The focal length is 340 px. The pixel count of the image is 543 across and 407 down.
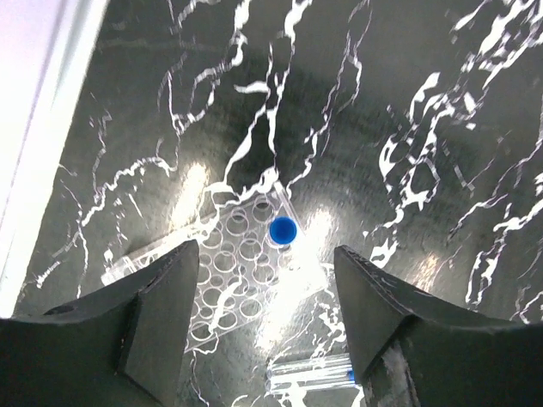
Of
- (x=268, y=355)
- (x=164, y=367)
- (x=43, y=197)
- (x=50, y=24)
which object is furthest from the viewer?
(x=268, y=355)

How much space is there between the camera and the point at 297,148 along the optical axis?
0.787ft

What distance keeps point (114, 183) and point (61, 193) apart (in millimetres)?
39

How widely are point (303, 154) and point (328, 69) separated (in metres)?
0.061

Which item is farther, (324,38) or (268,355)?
(268,355)

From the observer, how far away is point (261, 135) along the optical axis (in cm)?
23.7

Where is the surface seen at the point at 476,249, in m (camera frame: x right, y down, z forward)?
(0.162, 0.036, 0.262)

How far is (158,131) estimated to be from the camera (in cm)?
23.3

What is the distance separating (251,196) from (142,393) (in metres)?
0.172

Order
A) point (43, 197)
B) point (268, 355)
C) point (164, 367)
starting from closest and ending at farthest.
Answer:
point (164, 367)
point (43, 197)
point (268, 355)

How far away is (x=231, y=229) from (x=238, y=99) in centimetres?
9.3

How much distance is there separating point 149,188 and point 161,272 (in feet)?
0.502

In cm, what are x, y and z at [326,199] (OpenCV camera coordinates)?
(4.1, -0.3, 24.8)

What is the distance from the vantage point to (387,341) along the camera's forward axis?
8.5cm

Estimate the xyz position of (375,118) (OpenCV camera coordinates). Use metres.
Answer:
(0.074, -0.061, 0.238)

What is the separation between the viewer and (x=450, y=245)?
0.854 ft

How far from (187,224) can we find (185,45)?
123 mm

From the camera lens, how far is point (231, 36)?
22.3cm

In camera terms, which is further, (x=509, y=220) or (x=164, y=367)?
(x=509, y=220)

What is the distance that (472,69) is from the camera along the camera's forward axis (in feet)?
0.768

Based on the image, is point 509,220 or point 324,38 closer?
point 324,38

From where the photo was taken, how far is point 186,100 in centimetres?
23.0

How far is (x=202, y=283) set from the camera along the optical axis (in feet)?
0.838
